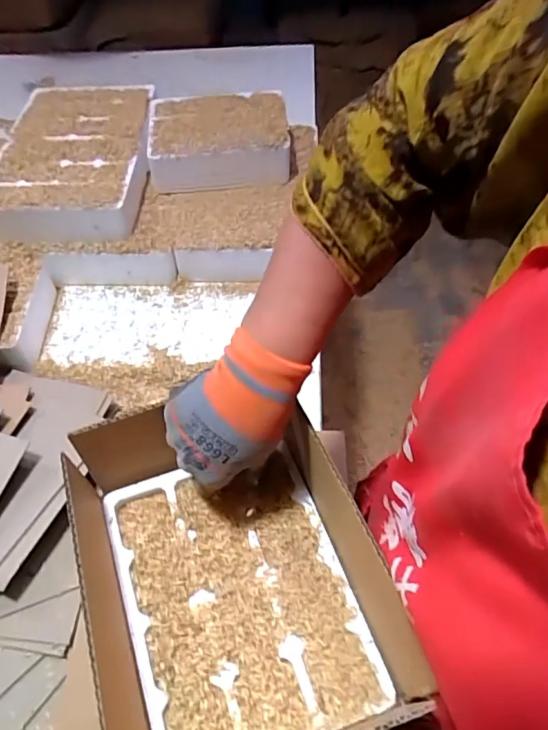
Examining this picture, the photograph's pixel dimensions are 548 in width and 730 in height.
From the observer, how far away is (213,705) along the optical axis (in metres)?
0.345

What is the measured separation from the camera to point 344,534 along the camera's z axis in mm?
429

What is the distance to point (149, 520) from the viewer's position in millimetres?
428

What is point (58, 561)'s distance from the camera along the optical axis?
0.551m

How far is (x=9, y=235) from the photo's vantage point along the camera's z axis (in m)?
0.817

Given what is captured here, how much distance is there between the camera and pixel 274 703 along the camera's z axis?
34.8 centimetres

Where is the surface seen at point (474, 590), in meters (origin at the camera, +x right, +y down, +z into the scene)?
(0.095, 0.108, 0.230)

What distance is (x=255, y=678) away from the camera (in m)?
0.357

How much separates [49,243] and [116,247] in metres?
0.115

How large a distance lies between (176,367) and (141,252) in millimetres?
233

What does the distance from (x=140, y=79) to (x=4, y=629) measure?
5.212 feet

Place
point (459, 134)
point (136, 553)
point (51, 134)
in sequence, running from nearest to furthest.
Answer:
1. point (459, 134)
2. point (136, 553)
3. point (51, 134)

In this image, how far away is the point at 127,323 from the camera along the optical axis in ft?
2.734

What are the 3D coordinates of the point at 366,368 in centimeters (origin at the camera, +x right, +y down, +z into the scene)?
(33.8, 2.1, 184.2)

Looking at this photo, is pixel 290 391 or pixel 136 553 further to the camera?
pixel 136 553

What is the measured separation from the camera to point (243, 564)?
40.5 centimetres

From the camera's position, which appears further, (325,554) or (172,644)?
(325,554)

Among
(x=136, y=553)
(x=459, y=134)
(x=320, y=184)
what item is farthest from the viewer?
(x=136, y=553)

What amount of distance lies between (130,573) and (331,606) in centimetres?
17.4

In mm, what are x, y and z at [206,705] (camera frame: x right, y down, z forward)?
(-51, 258, 344)

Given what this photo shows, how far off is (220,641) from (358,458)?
1.194m

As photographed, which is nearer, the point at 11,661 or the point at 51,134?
the point at 11,661

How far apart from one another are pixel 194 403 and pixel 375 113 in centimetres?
22.5
